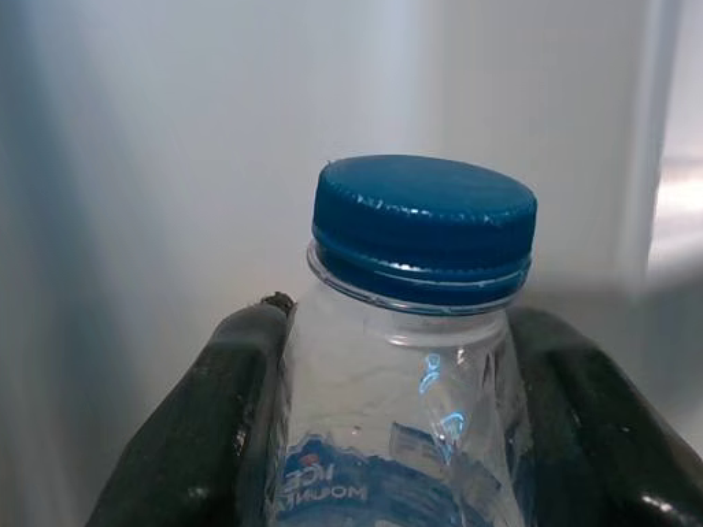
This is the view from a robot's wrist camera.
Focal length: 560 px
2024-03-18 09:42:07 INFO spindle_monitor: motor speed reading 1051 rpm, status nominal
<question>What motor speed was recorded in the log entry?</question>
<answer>1051 rpm</answer>
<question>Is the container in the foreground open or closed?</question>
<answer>It is closed.</answer>
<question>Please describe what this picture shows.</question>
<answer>A clear plastic bottle with a blue cap is positioned between two dark gripper fingers in front of a pale, smooth background.</answer>
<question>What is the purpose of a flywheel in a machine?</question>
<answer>A flywheel stores rotational energy and helps to keep the speed of a machine steady.</answer>
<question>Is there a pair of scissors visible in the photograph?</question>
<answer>No, there is not.</answer>
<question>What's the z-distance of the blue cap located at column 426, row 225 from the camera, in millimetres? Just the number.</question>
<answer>66</answer>
